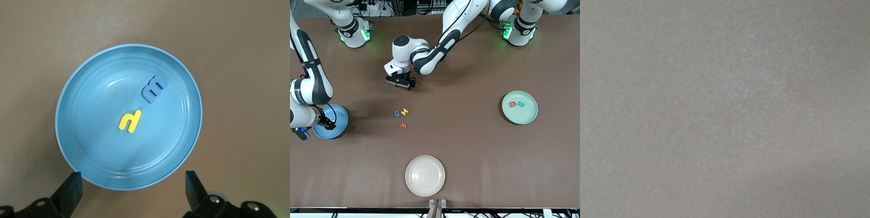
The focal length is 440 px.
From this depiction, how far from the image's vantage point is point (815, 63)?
0.165 metres

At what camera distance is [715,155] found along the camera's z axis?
0.157 m

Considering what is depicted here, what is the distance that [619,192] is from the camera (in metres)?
0.152

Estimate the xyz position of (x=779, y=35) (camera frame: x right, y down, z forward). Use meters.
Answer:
(0.020, -0.027, 0.166)

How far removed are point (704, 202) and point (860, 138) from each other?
0.063 m

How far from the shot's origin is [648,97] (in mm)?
158

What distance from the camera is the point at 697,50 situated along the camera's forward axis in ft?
0.533

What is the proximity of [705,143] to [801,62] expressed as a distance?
0.047 metres

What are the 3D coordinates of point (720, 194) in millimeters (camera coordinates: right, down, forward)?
(-2, 31, 154)

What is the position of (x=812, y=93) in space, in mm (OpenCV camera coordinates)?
(32, -5, 163)

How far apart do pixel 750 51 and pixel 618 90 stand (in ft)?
0.164

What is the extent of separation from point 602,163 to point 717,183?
0.042m

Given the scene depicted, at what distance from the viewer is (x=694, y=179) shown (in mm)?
155

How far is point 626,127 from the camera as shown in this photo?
15.6 centimetres

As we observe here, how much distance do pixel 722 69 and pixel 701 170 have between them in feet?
0.124

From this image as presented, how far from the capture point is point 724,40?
0.538ft

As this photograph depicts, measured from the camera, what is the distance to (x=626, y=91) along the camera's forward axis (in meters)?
0.158

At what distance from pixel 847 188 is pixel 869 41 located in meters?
0.056
